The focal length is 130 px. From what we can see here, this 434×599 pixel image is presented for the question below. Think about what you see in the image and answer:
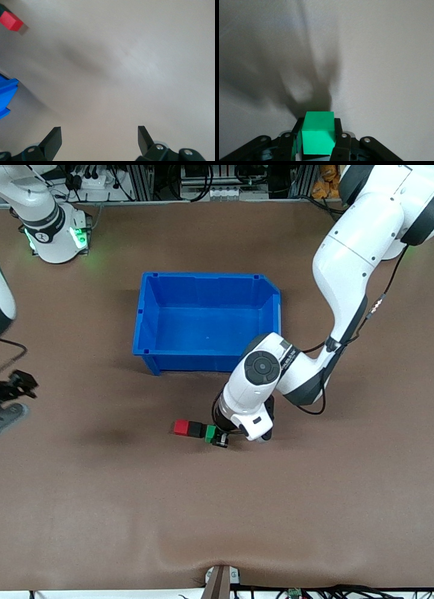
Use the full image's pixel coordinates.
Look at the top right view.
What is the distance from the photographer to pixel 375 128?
20.3 cm

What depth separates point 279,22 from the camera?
4.82 inches

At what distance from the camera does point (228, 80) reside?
0.449ft

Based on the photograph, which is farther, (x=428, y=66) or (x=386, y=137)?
(x=386, y=137)

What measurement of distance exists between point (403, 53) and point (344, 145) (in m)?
0.131

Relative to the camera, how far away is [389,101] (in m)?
0.186

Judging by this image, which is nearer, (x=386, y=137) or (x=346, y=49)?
(x=346, y=49)

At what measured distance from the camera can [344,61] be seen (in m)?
0.150

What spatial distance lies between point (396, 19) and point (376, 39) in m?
0.029

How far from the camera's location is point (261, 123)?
0.165 m

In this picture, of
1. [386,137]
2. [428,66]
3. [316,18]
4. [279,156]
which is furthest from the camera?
[386,137]

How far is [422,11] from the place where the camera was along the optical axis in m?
0.141

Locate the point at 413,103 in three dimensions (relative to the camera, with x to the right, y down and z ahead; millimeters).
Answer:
(130, 32, 195)

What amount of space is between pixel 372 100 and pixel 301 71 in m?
0.104

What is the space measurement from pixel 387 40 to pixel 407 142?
7.62 inches

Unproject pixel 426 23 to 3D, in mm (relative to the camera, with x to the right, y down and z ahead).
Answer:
(113, -67, 148)

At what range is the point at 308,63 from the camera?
0.144m

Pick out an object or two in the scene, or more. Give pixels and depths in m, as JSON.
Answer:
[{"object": "green cube", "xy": [318, 133], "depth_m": 0.129}]
